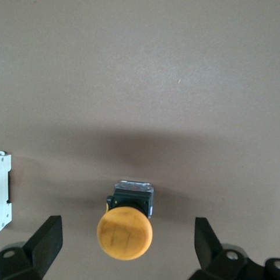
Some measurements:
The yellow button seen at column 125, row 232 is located 1.0 cm from the end effector's fingertips.
